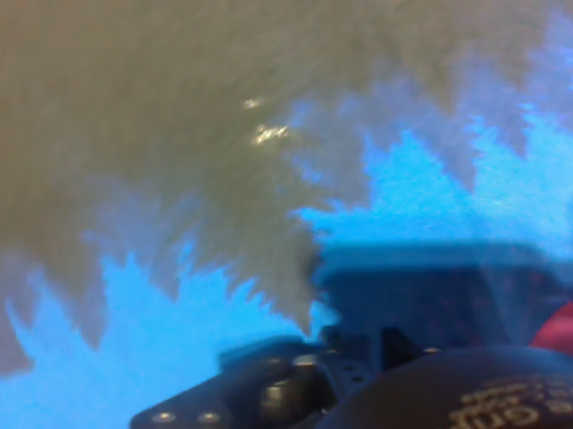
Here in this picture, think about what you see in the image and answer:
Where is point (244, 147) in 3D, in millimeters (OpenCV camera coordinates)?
(-18, -28, 224)

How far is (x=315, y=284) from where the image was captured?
0.226 metres

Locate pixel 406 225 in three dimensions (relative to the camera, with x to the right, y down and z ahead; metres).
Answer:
(0.049, 0.005, 0.224)

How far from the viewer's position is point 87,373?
23.1cm

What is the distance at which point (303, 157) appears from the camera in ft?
0.734

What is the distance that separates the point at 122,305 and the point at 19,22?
0.126 metres

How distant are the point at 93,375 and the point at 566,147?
0.218 meters

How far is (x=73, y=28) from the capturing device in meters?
0.223

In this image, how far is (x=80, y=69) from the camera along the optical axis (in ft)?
0.734

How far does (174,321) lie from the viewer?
0.229 metres

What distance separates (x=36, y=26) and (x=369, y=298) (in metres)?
0.179

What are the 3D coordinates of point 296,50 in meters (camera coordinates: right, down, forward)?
(0.004, -0.067, 0.221)

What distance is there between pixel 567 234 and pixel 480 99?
65 millimetres

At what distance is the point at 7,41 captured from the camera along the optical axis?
0.223 metres

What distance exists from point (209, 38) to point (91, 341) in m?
0.138

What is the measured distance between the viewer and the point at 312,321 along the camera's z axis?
0.227 m

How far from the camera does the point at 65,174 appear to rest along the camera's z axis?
0.743 ft
